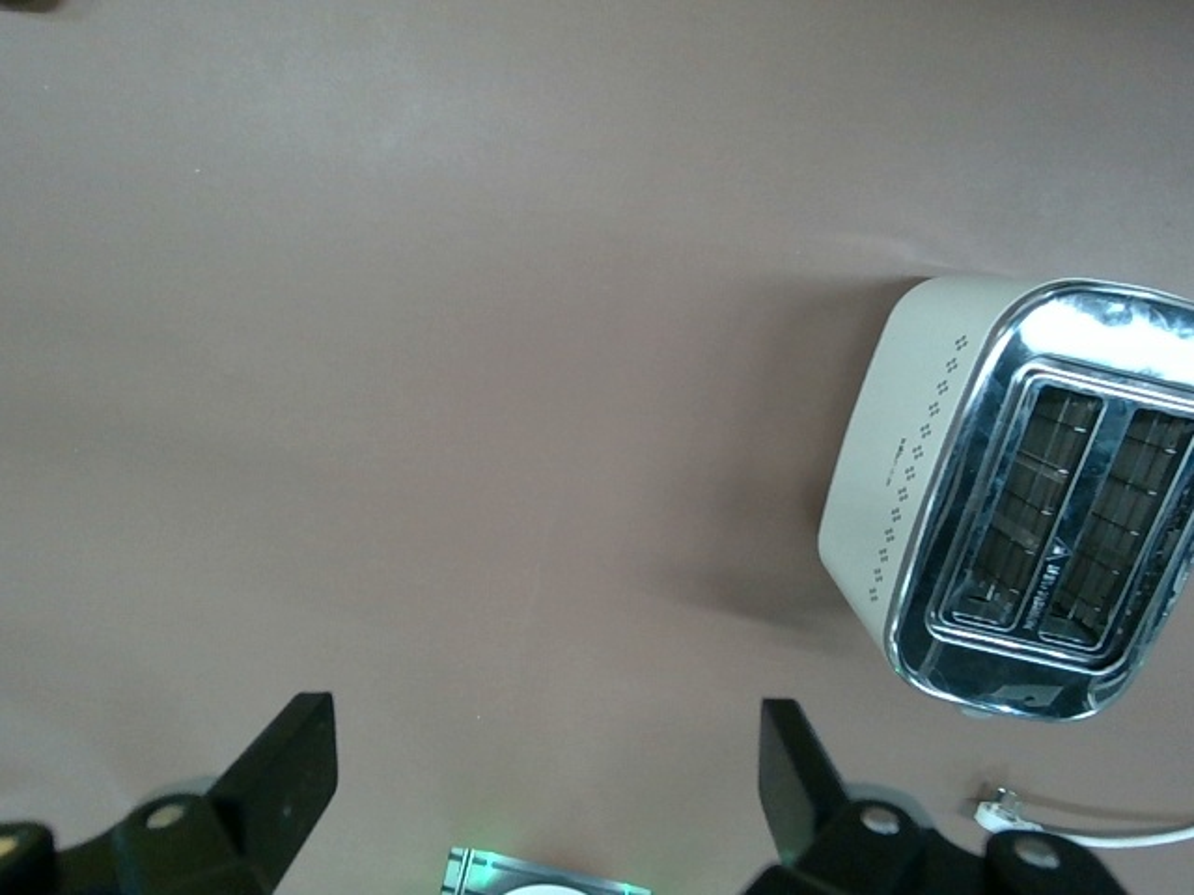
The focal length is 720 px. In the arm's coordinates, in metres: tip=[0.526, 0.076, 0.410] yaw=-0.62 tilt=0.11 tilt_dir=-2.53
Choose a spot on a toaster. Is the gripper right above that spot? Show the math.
Toaster: at (1004, 539)
Spot straight below the gripper: (602, 410)
Gap right in the image ≈ 0.236 m
Gap up in the image ≈ -0.050 m
Image right, in the arm's axes = (cos(yaw), sin(yaw)) = (cos(-0.62), sin(-0.62)) = (0.814, -0.581)
Image up, in the arm's axes = (-sin(yaw), cos(yaw)) = (0.581, 0.814)
Move = gap right × image right + gap up × image up = 0.236 × (0.814, -0.581) + (-0.050) × (0.581, 0.814) = (0.163, -0.178) m
Goal = tip + move = (0.526, 0.076) + (0.163, -0.178) = (0.689, -0.102) m
Length of the move = √(0.163² + (-0.178)²) = 0.241 m
Lined up (within 0.02 m)? 0.241 ≥ 0.02, so no
